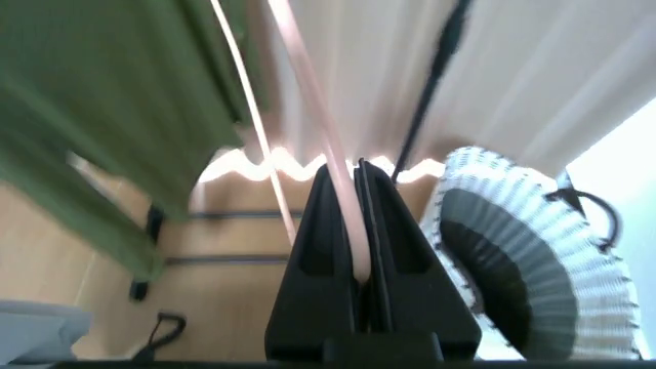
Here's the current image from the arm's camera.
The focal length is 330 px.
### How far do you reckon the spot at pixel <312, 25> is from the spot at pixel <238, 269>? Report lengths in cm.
73.3

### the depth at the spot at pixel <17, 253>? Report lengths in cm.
102.2

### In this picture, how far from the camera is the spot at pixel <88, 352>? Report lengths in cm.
93.0

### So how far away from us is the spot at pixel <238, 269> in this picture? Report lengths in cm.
104.2

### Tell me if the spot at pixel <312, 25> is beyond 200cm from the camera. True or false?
False

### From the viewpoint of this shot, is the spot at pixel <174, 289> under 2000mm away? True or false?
True

